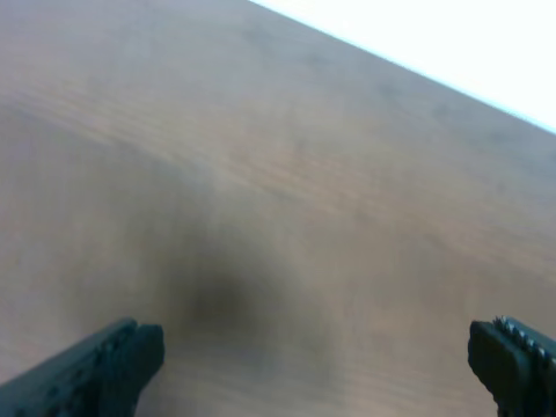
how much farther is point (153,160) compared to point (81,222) 1.9 in.
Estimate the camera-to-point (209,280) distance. 10.8 in.
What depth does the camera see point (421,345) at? 11.5 in.
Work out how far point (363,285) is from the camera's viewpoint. 12.3 in.
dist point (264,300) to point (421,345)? 5.2 in.
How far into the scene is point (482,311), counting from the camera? 13.1 in.
